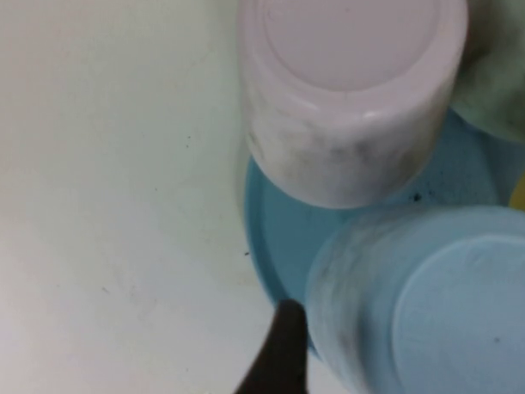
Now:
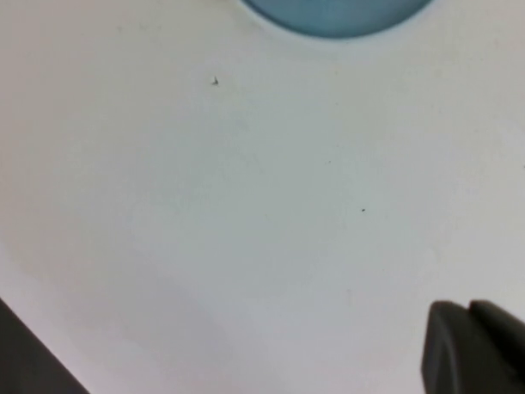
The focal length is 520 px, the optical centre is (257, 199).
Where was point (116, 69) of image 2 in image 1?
[95, 344]
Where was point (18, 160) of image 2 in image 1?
out of view
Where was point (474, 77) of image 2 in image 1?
out of view
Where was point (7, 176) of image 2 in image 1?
out of view
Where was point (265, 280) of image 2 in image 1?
out of view
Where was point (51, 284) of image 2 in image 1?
out of view
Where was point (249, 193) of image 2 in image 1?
out of view
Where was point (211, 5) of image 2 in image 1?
[239, 283]
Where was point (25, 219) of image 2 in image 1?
out of view
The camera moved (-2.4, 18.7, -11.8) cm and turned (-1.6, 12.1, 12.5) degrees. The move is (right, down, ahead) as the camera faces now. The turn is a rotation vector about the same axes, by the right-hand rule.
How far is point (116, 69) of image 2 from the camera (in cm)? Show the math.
Match in image 1: (95, 344)
Lens distortion: small
With the camera's turn undone = (95, 344) rotated by (1.6, -12.1, -12.5) degrees = (5, 387)
Disparity in y = 387 − 69 = 318 px
Pixels from centre = 387 − 199 = 188 px
Depth = (focal length × move down − pixels from centre × move ahead) ÷ disparity = (520 × 18.7 − 188 × (-11.8)) ÷ 318 = (9724 − (-2218.4)) ÷ 318 = 11942.4 ÷ 318 = 37.6 cm
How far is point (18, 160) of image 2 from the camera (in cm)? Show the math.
Match in image 1: out of view, so can't triangulate
Depth ≈ 36.8 cm
